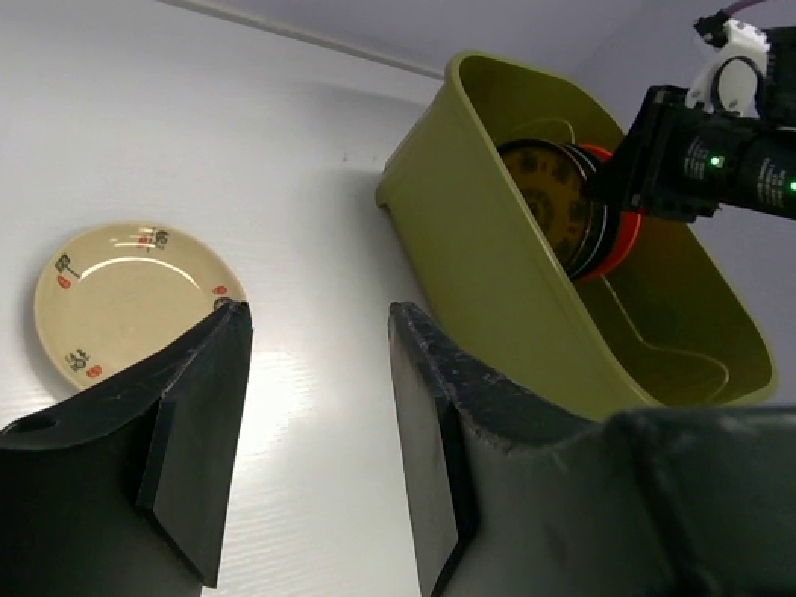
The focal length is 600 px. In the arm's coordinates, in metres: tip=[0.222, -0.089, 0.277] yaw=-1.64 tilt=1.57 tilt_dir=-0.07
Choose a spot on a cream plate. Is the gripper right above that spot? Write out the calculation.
Cream plate: pixel (126, 287)
Going straight down, the gripper lands at: (95, 537)
Error right in the image ≈ -0.019 m (measured in the arm's xy plane; from this camera angle, the point appears right of the landing spot)
Error up in the image ≈ 0.161 m
Image right, in the arm's axes = (cos(yaw), sin(yaw)) = (cos(-1.64), sin(-1.64)) = (-0.069, -0.998)
Image up, in the arm's axes = (-sin(yaw), cos(yaw)) = (0.998, -0.069)
Move = error right × image right + error up × image up = -0.019 × (-0.069, -0.998) + 0.161 × (0.998, -0.069) = (0.162, 0.008) m
Target = tip + move = (0.222, -0.089) + (0.162, 0.008) = (0.384, -0.081) m
Length of the move = √(0.162² + 0.008²) = 0.162 m
Lined up (within 0.02 m)? 0.162 ≥ 0.02, so no
